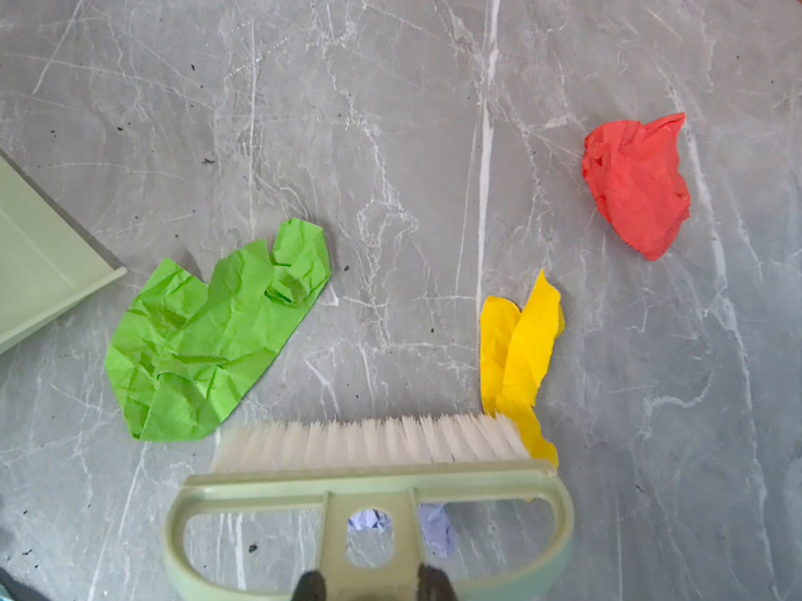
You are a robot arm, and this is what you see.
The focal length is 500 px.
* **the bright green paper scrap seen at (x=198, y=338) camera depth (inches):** 8.3
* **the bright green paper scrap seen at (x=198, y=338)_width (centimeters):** 6.1
